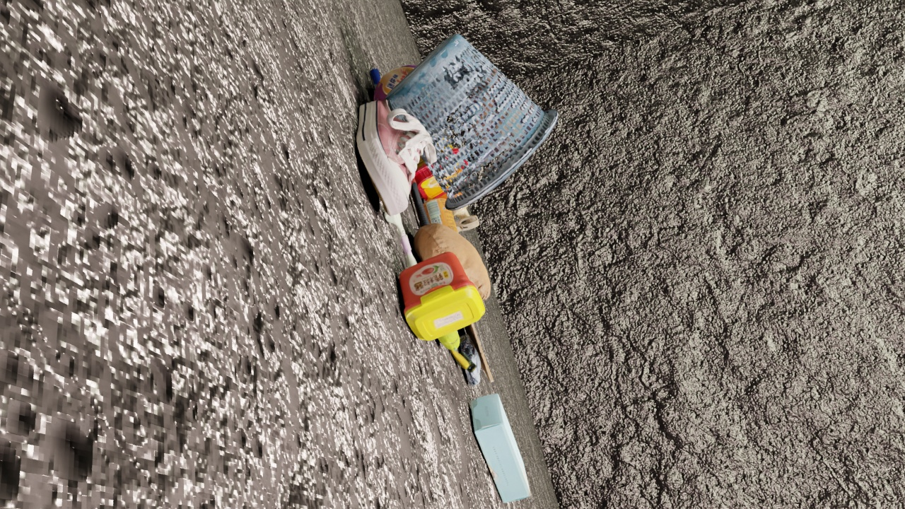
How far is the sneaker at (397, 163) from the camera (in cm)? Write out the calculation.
Opposite edges: (359, 106), (408, 206)
Real size across the line of sight ~ 14.7 cm
Size in the image = sqrt((408 - 359)**2 + (206 - 106)**2) = 111 px
Focal length ~ 650 px
Depth = focal length * real size / size in the image = 650 * 14.7 / 111 = 86.1 cm
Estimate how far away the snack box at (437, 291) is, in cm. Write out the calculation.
Opposite edges: (406, 322), (477, 290)
Real size across the line of sight ~ 9.5 cm
Size in the image = sqrt((477 - 406)**2 + (322 - 290)**2) = 78 px
Depth = focal length * real size / size in the image = 650 * 9.5 / 78 = 79.2 cm
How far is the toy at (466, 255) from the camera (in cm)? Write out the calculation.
Opposite edges: (414, 235), (490, 283)
Real size across the line of sight ~ 14.2 cm
Size in the image = sqrt((490 - 414)**2 + (283 - 235)**2) = 90 px
Depth = focal length * real size / size in the image = 650 * 14.2 / 90 = 102.6 cm
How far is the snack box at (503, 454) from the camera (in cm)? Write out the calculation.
Opposite edges: (479, 397), (518, 500)
Real size across the line of sight ~ 18.1 cm
Size in the image = sqrt((518 - 479)**2 + (500 - 397)**2) = 110 px
Depth = focal length * real size / size in the image = 650 * 18.1 / 110 = 107.0 cm
